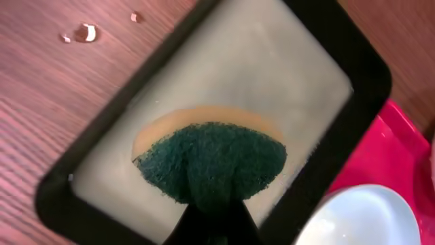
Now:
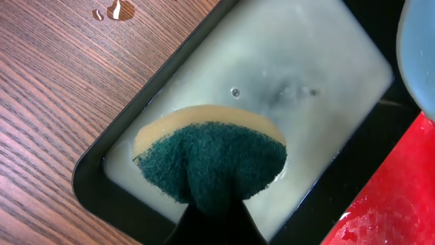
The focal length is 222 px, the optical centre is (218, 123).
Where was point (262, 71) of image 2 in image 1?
[227, 87]
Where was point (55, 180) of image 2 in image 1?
[20, 199]
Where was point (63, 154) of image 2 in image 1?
[29, 173]
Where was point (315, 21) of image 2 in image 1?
[275, 38]
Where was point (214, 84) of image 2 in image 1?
[180, 100]
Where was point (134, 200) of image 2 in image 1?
[104, 216]
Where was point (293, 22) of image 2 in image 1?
[255, 40]
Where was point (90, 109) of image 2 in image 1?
[57, 128]
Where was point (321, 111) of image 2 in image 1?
[286, 122]
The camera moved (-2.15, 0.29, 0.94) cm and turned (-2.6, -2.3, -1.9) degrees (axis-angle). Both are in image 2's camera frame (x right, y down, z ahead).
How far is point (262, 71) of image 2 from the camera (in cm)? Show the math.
Match in image 1: (227, 87)
Lens distortion: small
Corrected for the turn = (227, 87) rotated by (2.6, 2.3, 1.9) degrees = (237, 77)
Disparity in x = 237 - 262 = -25 px
Pixels from centre = 237 - 218 = 19 px
Depth = (focal length × move right - pixels from centre × move ahead) / disparity = (222 × (-2.15) - 19 × 0.94) / (-25) = (-477.3 - 17.86) / (-25) = -495.16 / (-25) = 19.8 cm
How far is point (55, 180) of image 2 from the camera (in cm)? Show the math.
Match in image 1: (20, 199)
Lens distortion: small
Corrected for the turn = (20, 199) rotated by (2.6, 2.3, 1.9) degrees = (36, 179)
Disparity in x = 36 - 55 = -19 px
Pixels from centre = 36 - 218 = -182 px
Depth = (focal length × move right - pixels from centre × move ahead) / disparity = (222 × (-2.15) - (-182) × 0.94) / (-19) = (-477.3 - (-171.08)) / (-19) = -306.22 / (-19) = 16.1 cm
